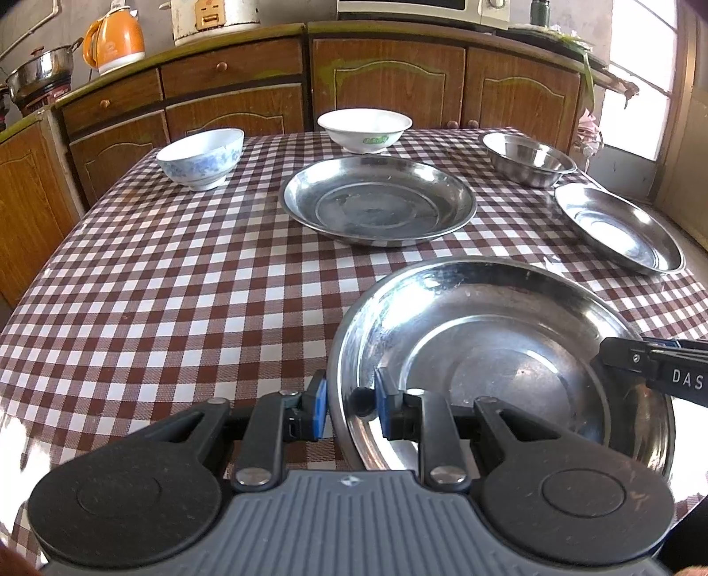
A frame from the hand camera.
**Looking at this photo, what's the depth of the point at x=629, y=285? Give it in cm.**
26.5 centimetres

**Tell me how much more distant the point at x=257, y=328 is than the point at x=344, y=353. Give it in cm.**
8.4 centimetres

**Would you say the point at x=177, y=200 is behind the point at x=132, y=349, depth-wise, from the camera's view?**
yep

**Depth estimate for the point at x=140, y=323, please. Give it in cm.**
24.0 centimetres

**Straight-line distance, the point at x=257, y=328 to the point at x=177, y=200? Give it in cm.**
27.8 centimetres

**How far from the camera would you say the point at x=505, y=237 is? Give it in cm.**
31.9 centimetres

